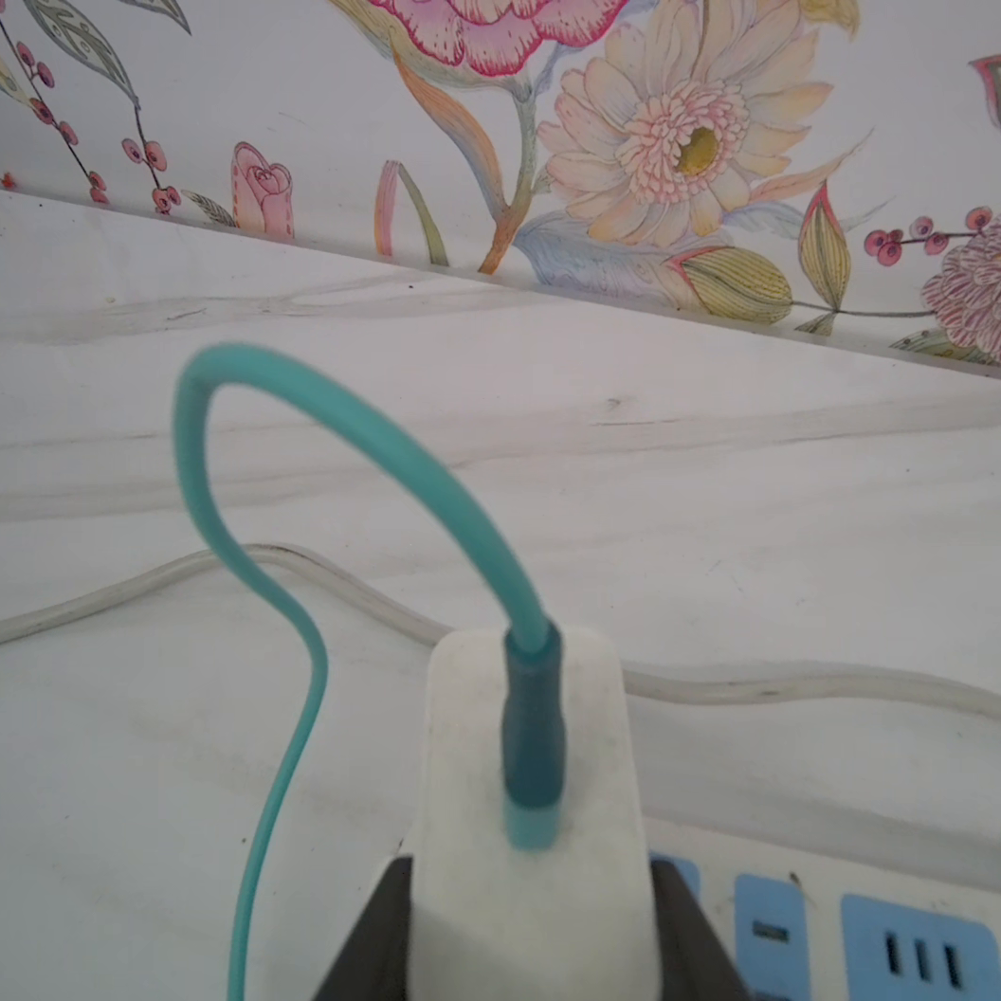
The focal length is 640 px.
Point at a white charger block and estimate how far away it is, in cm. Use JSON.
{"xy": [530, 937], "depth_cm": 7.7}
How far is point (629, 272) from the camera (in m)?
0.381
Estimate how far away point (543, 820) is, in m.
0.082
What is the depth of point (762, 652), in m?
0.220
